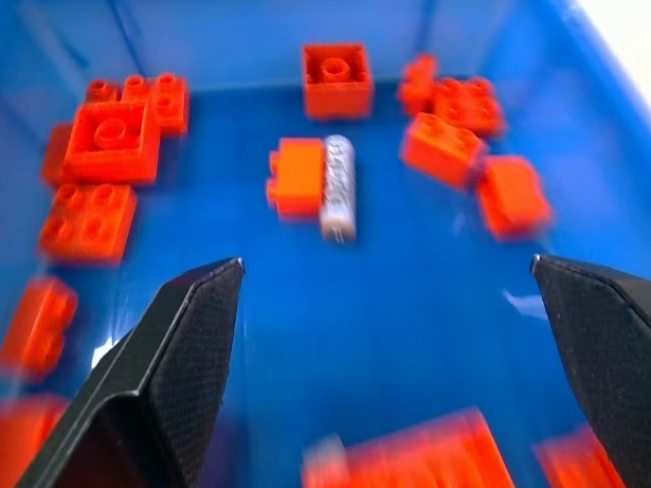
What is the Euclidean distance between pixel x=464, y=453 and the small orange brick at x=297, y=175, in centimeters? 11.8 centimeters
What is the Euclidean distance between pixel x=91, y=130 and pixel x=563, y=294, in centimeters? 19.6 centimeters
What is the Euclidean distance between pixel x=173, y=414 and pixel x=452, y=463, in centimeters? 9.0 centimeters
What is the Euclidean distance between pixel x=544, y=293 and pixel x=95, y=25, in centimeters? 20.9 centimeters
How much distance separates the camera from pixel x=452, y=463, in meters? 0.120 meters
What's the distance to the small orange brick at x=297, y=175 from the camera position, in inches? 6.9 inches
